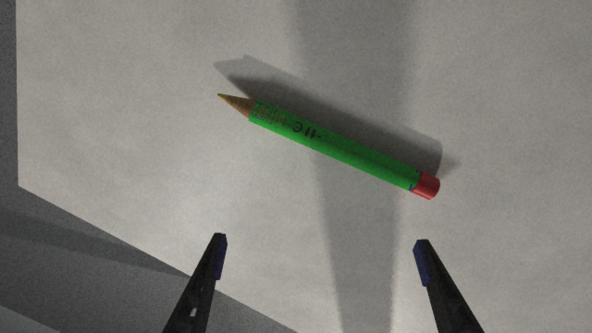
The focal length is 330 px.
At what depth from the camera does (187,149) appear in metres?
0.232

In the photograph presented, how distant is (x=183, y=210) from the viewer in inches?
10.87

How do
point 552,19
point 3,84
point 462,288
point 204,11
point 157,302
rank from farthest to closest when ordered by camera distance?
point 157,302, point 3,84, point 462,288, point 204,11, point 552,19

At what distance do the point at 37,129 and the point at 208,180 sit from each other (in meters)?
0.141

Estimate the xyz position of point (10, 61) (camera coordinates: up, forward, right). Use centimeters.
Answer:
(44.5, 138.3, -121.1)

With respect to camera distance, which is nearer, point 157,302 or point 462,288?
point 462,288

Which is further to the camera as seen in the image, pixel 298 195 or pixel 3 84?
pixel 3 84

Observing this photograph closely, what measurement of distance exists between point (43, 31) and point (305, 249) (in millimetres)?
233

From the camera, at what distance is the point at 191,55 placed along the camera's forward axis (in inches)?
7.32

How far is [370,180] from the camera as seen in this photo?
0.700 feet

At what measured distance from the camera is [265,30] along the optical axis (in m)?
0.168

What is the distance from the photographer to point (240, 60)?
181 millimetres

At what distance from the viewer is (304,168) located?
21.9 centimetres

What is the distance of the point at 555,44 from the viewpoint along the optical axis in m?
0.144

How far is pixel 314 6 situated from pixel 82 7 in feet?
0.433

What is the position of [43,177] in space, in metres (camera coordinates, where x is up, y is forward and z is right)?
(-0.009, 0.291, -0.225)

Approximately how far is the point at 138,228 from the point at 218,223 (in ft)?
0.297
